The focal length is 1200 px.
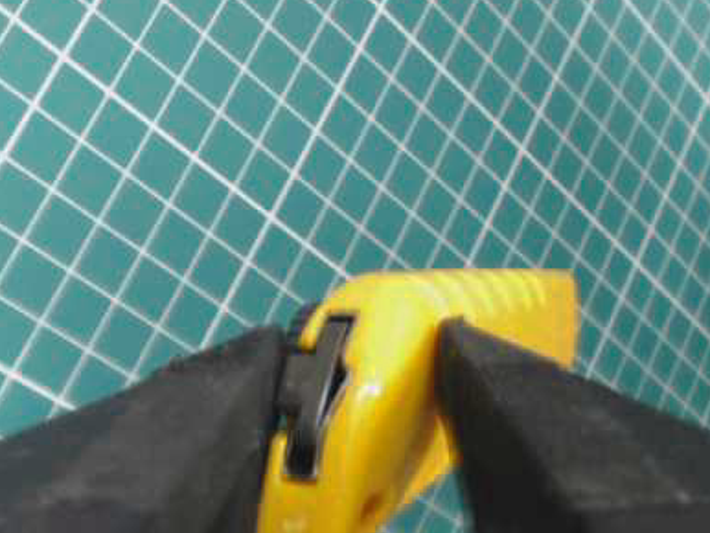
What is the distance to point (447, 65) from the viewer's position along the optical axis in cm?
24.9

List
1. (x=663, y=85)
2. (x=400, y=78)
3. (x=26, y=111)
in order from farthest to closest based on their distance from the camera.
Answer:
1. (x=663, y=85)
2. (x=400, y=78)
3. (x=26, y=111)

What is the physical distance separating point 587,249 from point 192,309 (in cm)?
10.6

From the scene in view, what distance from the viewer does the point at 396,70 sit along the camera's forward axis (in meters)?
0.24

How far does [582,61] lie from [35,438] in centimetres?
20.3

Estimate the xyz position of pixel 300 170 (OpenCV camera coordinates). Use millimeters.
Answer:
(-10, -18, 228)

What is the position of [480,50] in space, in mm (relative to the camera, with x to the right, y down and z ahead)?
(26, -45, 254)

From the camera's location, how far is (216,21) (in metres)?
0.21

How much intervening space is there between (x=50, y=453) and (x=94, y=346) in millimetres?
115

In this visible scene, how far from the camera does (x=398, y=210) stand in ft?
0.80

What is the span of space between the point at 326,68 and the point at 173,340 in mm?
60

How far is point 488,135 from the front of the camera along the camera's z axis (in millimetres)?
257

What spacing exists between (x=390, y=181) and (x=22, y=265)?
79 millimetres

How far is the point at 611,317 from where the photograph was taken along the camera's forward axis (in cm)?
28.6

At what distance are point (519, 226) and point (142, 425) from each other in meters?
0.17

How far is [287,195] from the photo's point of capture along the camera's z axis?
0.23 meters

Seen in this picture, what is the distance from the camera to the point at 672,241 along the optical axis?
0.30 metres

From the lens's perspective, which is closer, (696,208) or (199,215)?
(199,215)

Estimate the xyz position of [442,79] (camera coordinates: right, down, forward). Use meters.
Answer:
(0.018, -0.038, 0.248)

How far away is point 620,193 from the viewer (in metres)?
0.28

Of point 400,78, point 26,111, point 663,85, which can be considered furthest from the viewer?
point 663,85

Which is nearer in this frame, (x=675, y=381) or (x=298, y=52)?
(x=298, y=52)

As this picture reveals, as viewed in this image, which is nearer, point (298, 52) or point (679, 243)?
point (298, 52)
